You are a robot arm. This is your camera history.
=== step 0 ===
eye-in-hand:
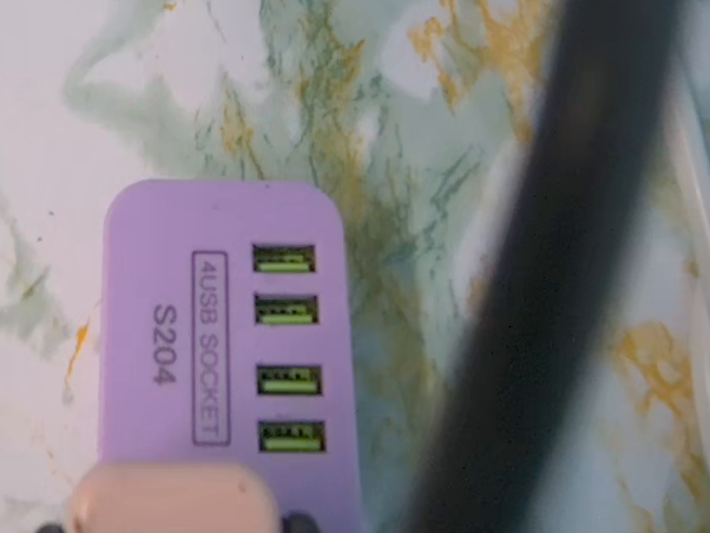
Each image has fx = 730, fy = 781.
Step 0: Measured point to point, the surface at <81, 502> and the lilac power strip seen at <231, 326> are 58mm apart.
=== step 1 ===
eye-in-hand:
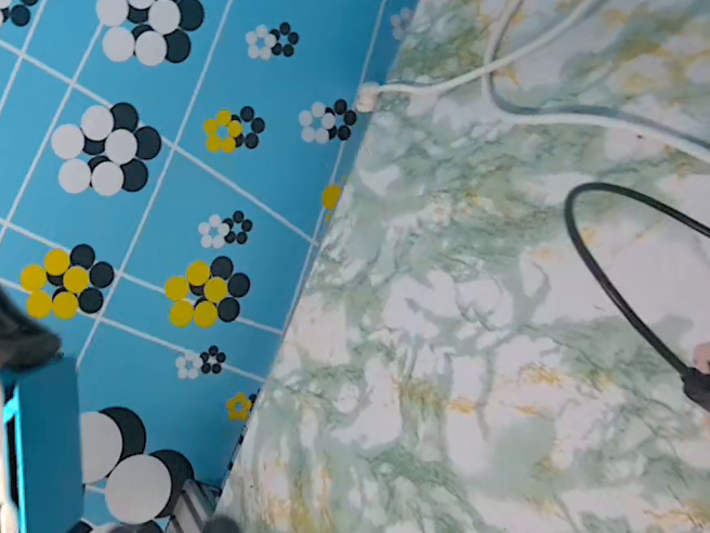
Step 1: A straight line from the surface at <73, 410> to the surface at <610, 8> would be 512mm long.
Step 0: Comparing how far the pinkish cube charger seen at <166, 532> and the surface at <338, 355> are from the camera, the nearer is the pinkish cube charger seen at <166, 532>.
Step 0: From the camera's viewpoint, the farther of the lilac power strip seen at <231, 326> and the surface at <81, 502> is the lilac power strip seen at <231, 326>.
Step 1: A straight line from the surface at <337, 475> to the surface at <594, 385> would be 229mm long.
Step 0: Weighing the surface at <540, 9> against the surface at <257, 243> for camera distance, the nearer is the surface at <257, 243>.
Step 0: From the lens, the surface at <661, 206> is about 216mm away.
